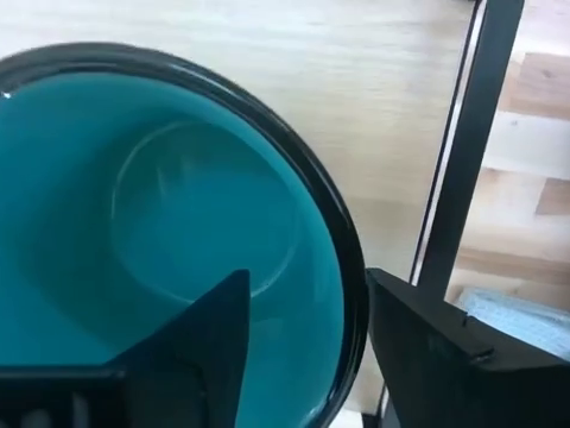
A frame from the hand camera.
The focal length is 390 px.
Prompt: Need to know if the spot at (235, 36) is further from the camera than the spot at (533, 231).
Response: Nope.

Prompt: Out of the spot at (483, 266) and the spot at (76, 386), which one is the farther away?
Response: The spot at (483, 266).

Prompt: Work out how far the spot at (505, 297) is from the camera's viewpoint.
Response: 12.9 inches.

Prompt: How much farther than the spot at (108, 18) is the spot at (486, 320) from the camera?
Response: 6.2 inches.

